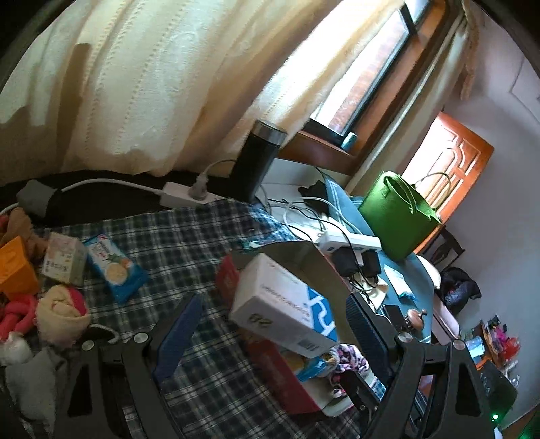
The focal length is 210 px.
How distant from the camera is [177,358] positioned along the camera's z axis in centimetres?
7.4

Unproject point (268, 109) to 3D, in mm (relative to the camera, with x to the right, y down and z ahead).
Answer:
(-10, -310, 434)

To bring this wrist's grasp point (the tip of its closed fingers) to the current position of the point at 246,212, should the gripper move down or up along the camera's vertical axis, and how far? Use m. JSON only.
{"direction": "up", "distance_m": 0.083}

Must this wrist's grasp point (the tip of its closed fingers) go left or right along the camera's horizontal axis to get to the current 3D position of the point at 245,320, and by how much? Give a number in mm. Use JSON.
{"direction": "left", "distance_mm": 24}

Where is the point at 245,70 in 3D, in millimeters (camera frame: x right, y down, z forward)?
(-50, -313, 294)

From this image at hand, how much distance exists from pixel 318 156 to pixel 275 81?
0.488 meters

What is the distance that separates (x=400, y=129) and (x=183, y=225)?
3.805 feet

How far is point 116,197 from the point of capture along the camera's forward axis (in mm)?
287

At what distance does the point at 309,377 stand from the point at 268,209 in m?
0.461

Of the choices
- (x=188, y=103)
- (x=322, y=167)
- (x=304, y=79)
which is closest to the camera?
(x=188, y=103)

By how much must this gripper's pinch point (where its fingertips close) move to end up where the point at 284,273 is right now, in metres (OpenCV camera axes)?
(0.012, 0.003, 0.087)

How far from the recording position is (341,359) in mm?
236

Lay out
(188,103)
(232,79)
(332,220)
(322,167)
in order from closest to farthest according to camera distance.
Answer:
(188,103) < (232,79) < (332,220) < (322,167)

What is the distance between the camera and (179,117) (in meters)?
0.279

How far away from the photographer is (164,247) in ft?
0.917

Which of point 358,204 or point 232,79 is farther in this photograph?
point 358,204

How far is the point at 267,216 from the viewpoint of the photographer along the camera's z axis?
433 mm

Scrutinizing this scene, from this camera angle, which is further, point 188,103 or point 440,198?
point 440,198

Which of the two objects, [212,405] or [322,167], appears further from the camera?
[322,167]

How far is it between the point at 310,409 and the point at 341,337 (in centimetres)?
16.8

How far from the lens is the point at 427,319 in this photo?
514 mm

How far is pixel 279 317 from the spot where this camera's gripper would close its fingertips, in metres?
0.057

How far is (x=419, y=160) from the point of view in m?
1.622

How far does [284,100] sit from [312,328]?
0.482 meters

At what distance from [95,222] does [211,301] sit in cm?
22.5

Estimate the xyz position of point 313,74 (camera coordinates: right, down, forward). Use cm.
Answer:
(9.4, -37.5, 36.3)

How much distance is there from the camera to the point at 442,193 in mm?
1500
